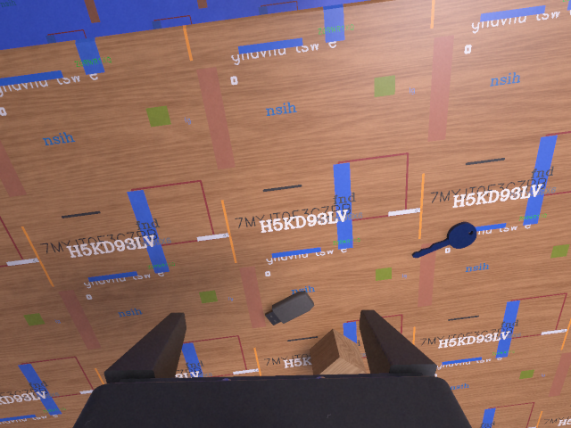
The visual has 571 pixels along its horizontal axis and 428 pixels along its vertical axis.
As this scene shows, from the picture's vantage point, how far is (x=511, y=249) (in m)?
0.280

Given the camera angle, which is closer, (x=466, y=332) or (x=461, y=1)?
(x=461, y=1)

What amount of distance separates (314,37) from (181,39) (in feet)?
0.269

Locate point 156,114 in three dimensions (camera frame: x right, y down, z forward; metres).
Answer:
(-0.086, -0.066, 0.220)

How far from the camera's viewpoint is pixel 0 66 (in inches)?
8.04

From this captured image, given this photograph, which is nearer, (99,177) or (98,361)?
(99,177)

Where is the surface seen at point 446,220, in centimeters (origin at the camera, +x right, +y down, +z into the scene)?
(12.9, 0.5, 26.5)

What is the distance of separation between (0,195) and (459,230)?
1.139 feet

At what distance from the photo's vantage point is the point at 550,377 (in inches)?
13.84

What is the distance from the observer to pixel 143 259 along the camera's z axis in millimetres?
267

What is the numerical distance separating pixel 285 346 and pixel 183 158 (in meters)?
0.197

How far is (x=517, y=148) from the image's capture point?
0.797 ft

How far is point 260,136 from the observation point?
9.06 inches

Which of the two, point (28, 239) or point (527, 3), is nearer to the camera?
point (527, 3)

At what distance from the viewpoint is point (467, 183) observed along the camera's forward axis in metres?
0.253

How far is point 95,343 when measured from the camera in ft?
0.987

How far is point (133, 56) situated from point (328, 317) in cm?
25.4

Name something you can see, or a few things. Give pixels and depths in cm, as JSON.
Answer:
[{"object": "cube", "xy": [336, 356], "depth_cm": 28.1}, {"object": "plug", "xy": [290, 308], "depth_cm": 28.4}, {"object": "key", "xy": [452, 239], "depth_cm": 26.9}]
